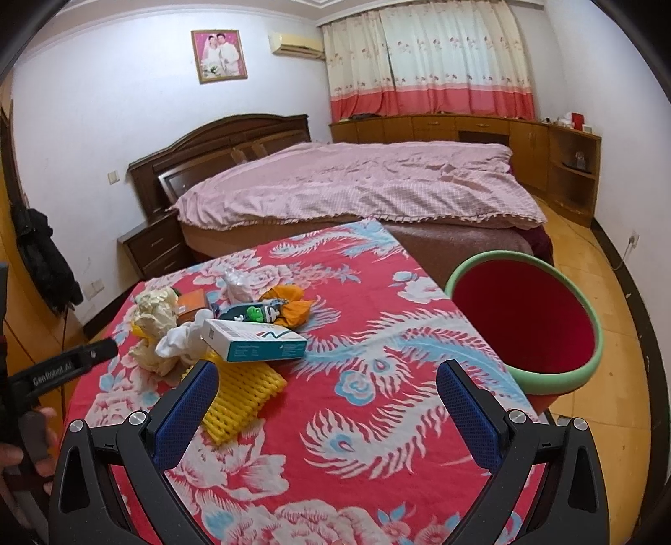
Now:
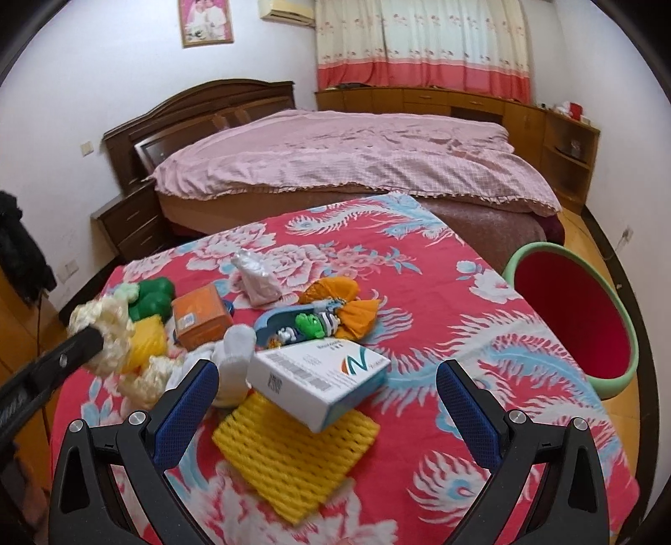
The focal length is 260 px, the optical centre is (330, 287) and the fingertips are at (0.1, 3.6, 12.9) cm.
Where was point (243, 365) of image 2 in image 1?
[200, 330]
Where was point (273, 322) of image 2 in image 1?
[232, 311]
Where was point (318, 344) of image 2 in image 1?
[254, 323]
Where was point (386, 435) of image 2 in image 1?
[295, 392]
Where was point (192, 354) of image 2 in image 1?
[177, 326]
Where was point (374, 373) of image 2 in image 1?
[281, 341]
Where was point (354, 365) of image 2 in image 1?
[269, 335]
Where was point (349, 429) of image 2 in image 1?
[261, 377]
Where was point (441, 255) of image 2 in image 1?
[384, 267]
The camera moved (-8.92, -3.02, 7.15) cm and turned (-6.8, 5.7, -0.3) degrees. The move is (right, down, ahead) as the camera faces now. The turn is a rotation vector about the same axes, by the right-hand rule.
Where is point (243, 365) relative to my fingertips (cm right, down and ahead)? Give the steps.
Same point in image 1: (200, 330)
Lens distortion: too large to triangulate
Depth by eye ≈ 13.5 cm
Right of the camera ≈ -4.8 cm
Down from the camera ≈ 4.4 cm
Offset = (right, down, depth) − fingertips = (-4.8, 4.4, 13.5) − (0.1, 3.6, 12.9) = (-4.9, 0.8, 0.6) cm
Between the fingers? maybe
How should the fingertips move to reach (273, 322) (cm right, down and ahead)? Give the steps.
Same point in image 1: (232, 311)
Lens distortion: too large to triangulate
Depth by eye ≈ 18.4 cm
Right of the camera = (x − centre x) × depth / focal length = (273 − 330) × 18.4 / 260 = -4.0 cm
Down from the camera = (y − centre y) × depth / focal length = (322 − 287) × 18.4 / 260 = 2.5 cm
Offset = (right, down, depth) − fingertips = (-4.0, 2.5, 18.4) − (0.1, 3.6, 12.9) = (-4.1, -1.1, 5.5) cm
Between the fingers? no
